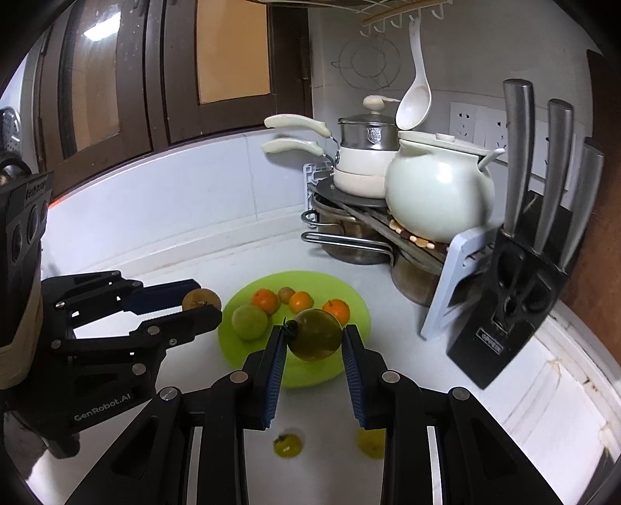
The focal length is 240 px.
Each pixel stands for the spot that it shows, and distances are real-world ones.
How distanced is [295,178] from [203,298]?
17.99 inches

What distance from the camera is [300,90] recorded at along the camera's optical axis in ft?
1.570

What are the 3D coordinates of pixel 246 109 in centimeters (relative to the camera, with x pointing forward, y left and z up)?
(45.9, 15.9, 36.8)

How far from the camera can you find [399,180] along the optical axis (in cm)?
26.6

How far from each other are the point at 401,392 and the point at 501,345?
0.237 m

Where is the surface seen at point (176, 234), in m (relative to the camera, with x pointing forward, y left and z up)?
(0.486, 0.319, 0.073)

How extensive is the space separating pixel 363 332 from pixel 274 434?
175 millimetres

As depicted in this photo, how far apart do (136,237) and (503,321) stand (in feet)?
2.223

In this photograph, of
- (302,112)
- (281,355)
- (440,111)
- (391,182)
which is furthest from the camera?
(302,112)

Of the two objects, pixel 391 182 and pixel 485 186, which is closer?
pixel 485 186

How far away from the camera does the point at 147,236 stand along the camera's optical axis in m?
0.453

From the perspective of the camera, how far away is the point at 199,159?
0.425m

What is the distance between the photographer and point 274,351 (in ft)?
0.314

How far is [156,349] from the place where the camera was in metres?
0.093

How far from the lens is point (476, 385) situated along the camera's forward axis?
23.6 centimetres

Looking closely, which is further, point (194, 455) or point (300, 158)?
point (300, 158)

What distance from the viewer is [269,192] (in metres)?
0.533

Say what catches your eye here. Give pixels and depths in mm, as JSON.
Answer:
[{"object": "small brown fruit", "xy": [286, 293], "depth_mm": 369}, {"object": "small green fruit", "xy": [288, 445], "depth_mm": 186}, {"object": "green apple", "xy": [249, 321], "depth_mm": 304}, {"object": "plate", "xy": [311, 282], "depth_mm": 412}, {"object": "dark green fruit", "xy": [316, 334], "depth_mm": 111}]
